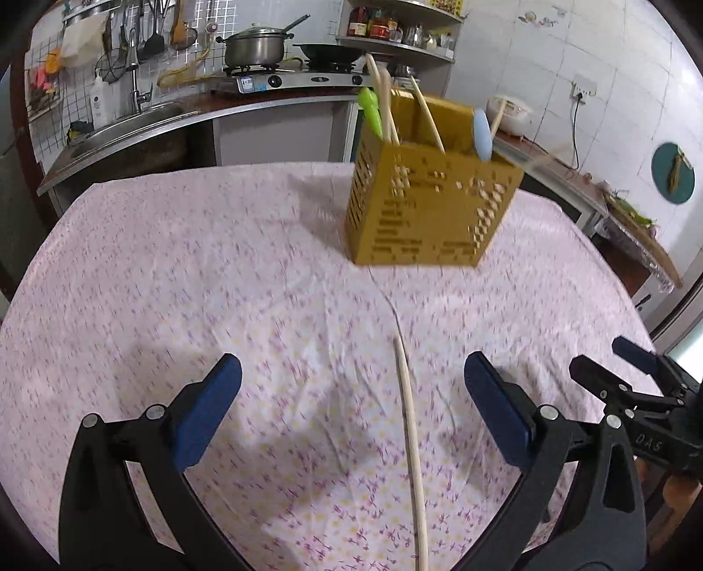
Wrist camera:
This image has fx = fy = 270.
> Let me know the depth of the pale blue spoon at (482, 134).
About 20.9 cm.
> Kindly provide the distance between the pink floral cloth at (176, 286) and the loose chopstick at (411, 444).
About 23.3 cm.
> How far away does the point at (172, 292) sit from the point where this was shot?
About 20.6 cm.
> Where along the depth axis is the point at (327, 485), counting from the camera?
About 13.4 cm.
> Does the pink floral cloth at (176, 286) appear closer to the camera than the loose chopstick at (411, 444) in this picture? Yes or no?
No.
> Is the green utensil at (370, 112) less than 30 cm from the camera? Yes or no?
Yes.
